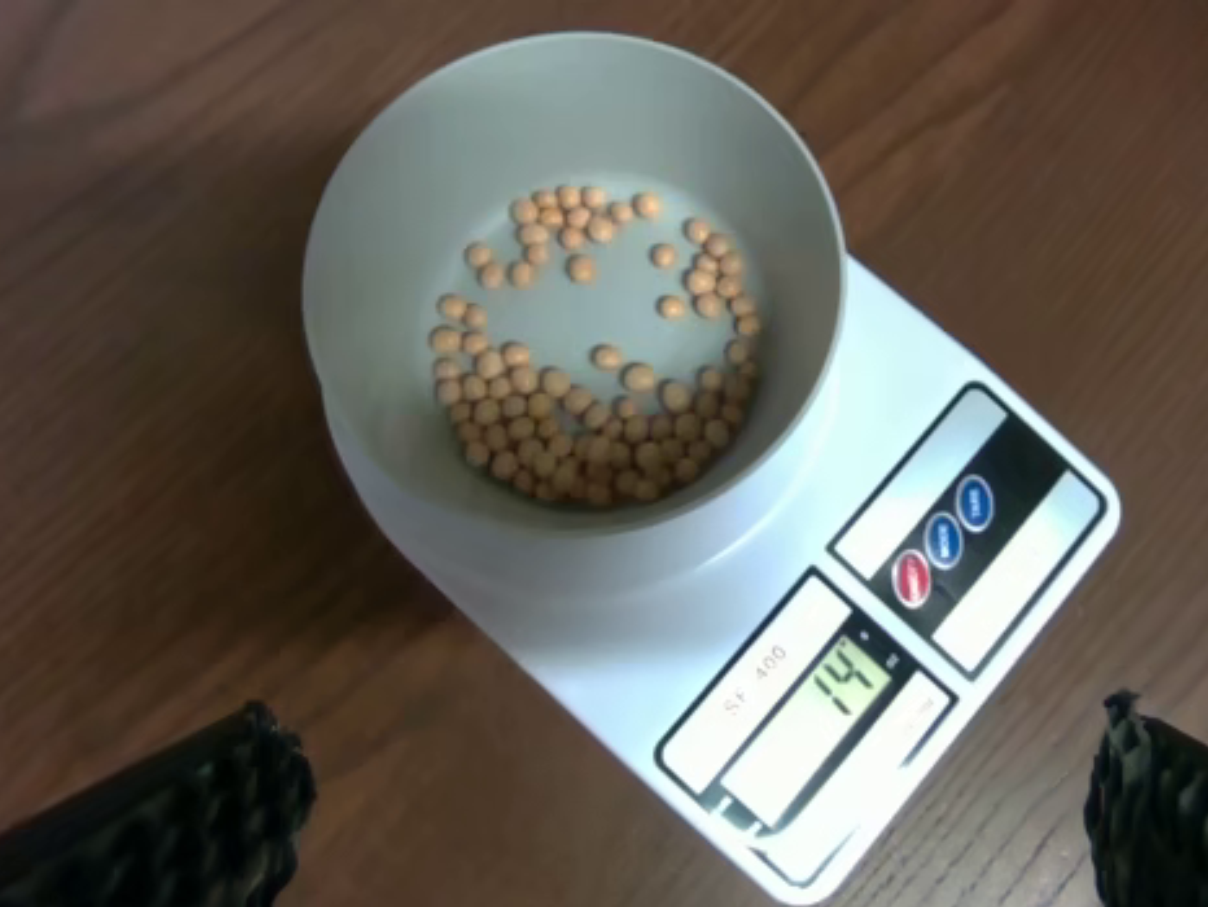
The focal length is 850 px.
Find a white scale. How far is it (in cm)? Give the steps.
Location: (778, 675)
Endpoints: (550, 692), (907, 305)
Apparent size = √((907 - 550)² + (692 - 305)²) = 527 px
Actual size ≈ 15.0 cm
Distance = focal length · actual size / apparent size = 850 · 15.0 / 527 = 24.2 cm
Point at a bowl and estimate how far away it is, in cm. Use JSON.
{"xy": [571, 107], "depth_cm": 21.5}
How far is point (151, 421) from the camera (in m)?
0.26
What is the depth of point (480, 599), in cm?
23.0
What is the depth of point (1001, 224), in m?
0.28
